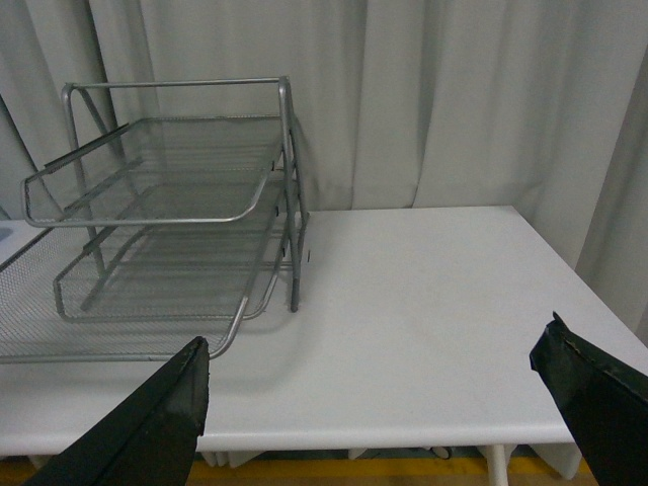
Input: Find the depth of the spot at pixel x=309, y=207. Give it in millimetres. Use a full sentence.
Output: The spot at pixel x=309, y=207 has a depth from the camera of 769 millimetres.
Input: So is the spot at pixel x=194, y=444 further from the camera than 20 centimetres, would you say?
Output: Nope
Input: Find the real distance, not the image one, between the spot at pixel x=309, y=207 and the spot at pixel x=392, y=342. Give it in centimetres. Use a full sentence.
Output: Taking depth into account, the spot at pixel x=309, y=207 and the spot at pixel x=392, y=342 are 36.7 centimetres apart.
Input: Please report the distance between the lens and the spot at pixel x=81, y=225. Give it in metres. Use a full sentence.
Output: The camera sees the spot at pixel x=81, y=225 at a depth of 0.408 metres.
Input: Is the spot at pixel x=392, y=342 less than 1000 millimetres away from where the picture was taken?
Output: Yep
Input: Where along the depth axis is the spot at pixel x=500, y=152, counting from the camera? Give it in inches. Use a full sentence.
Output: In this image, the depth of the spot at pixel x=500, y=152 is roughly 27.2 inches.
